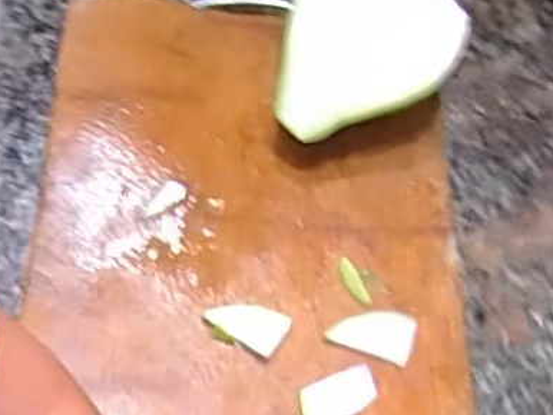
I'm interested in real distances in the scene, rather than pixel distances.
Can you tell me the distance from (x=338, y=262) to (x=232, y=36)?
0.204 m

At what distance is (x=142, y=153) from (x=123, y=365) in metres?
0.160

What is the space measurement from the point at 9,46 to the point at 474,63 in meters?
0.380

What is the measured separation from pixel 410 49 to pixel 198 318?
0.239 m

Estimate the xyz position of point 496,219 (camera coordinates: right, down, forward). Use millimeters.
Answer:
(164, 9, 627)

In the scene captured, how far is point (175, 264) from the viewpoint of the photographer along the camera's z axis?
0.561 m

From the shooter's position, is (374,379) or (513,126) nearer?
(374,379)

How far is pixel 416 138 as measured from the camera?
626 mm

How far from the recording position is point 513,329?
0.591 metres

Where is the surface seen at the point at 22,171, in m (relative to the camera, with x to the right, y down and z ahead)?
(-0.188, -0.027, 0.598)

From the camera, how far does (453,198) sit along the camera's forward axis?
63.0 centimetres

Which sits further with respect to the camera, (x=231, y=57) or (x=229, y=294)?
(x=231, y=57)

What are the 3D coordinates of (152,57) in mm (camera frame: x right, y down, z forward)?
(-96, -115, 632)

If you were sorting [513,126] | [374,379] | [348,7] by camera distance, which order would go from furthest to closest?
[513,126], [348,7], [374,379]

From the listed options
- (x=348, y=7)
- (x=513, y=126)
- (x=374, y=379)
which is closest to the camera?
(x=374, y=379)

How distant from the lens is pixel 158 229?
57.1 cm

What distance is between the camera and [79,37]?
0.638 metres

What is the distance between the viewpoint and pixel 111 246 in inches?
22.04

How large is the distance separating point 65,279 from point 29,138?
132 mm

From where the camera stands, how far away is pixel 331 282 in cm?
56.5

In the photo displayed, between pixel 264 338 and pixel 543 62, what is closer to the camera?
pixel 264 338

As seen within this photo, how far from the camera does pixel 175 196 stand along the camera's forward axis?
585mm

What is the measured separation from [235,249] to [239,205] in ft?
0.115
